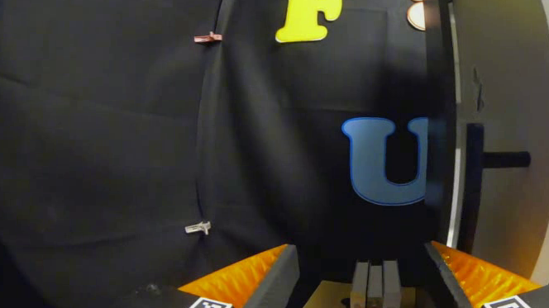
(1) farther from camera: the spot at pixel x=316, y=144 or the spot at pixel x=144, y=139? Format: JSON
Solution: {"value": "spot at pixel x=316, y=144"}
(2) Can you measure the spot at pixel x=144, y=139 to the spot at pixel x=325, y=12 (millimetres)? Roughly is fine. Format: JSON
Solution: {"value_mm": 732}
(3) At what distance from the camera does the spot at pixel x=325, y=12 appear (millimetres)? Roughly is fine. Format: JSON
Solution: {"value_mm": 769}
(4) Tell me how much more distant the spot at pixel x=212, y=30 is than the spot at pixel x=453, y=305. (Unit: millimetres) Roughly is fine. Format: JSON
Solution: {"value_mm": 789}
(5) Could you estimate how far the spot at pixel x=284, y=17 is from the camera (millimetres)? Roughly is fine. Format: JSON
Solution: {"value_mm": 816}
